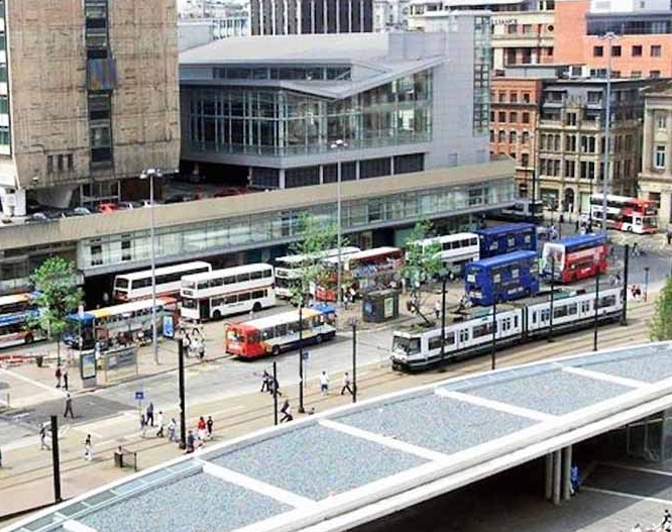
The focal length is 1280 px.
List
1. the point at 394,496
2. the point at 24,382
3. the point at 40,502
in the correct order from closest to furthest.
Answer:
1. the point at 394,496
2. the point at 40,502
3. the point at 24,382

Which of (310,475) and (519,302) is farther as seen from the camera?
(519,302)

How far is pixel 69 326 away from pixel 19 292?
7646mm

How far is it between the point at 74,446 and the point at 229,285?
1030 inches

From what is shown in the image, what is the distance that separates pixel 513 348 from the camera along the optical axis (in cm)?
7138

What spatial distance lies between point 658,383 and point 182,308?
38.4 metres

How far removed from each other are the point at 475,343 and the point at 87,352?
67.6 feet

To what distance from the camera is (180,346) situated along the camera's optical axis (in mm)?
51093

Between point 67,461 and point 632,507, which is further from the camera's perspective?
point 67,461

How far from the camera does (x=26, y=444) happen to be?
5528 cm

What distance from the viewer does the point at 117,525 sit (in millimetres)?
35758

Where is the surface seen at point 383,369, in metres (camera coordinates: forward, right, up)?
(67.47, 2.52, -5.46)

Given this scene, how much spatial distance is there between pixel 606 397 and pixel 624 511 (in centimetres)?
448

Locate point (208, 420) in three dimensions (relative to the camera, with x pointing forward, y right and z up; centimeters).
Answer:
(5604, -557, -674)

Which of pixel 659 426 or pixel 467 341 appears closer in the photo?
pixel 659 426

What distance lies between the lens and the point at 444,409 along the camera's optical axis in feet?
150

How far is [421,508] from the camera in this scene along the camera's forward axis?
43.9 m

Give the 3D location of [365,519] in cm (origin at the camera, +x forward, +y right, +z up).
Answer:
(3658, 85, -721)

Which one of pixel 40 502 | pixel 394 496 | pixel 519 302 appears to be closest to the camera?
pixel 394 496

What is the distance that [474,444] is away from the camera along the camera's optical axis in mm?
41540

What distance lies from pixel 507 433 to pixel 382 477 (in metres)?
5.72

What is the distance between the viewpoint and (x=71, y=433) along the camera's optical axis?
186ft

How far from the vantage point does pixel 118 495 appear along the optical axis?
124 feet
